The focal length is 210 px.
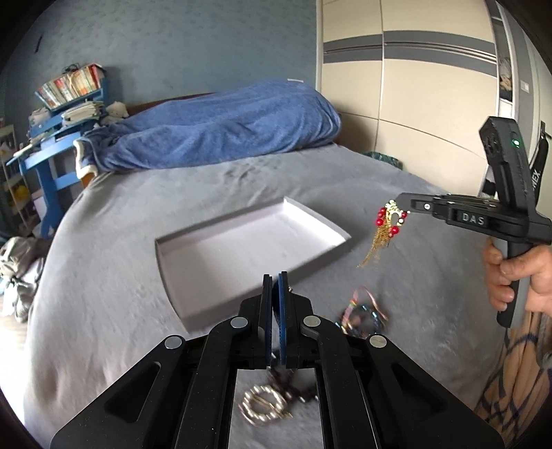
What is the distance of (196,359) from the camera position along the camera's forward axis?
60mm

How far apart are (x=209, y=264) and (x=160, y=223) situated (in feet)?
0.692

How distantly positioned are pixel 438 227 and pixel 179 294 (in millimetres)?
589

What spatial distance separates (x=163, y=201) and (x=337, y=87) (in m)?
1.854

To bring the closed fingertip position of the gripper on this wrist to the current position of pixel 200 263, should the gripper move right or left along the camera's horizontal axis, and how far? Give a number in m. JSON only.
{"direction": "left", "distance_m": 0.128}

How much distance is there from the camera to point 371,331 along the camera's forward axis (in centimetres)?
23.4

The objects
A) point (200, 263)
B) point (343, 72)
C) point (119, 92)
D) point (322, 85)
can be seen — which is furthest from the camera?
point (322, 85)

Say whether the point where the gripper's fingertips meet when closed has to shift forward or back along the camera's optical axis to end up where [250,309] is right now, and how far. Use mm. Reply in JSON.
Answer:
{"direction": "back", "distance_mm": 44}

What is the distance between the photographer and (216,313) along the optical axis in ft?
0.773

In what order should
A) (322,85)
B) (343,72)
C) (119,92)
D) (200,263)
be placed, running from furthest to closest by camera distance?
(322,85) > (343,72) > (119,92) > (200,263)

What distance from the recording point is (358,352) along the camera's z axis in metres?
0.063

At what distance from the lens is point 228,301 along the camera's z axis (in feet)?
0.781

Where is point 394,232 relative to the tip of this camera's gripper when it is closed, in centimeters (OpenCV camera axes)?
(13.6, -2.9, 8.7)

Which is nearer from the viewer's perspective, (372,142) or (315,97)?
(315,97)

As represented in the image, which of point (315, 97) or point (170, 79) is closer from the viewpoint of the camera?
point (315, 97)

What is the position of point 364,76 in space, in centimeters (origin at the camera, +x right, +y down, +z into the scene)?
(71.8, -122.9, 128.4)

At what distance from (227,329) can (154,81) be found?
6.094ft

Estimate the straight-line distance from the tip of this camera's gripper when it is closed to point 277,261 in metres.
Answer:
0.222

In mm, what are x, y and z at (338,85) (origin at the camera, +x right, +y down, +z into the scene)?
(578, -1323, 1583)

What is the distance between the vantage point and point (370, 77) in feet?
4.096

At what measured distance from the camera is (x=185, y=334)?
0.230 m

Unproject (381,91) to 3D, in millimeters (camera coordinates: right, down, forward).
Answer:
(795, -1033, 1216)

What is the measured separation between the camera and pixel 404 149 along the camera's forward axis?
4.061 feet

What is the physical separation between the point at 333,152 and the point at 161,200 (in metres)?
0.822

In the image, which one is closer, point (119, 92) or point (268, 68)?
point (119, 92)

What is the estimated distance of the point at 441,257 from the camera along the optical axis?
1.120 ft

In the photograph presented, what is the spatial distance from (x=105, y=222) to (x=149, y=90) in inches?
54.90
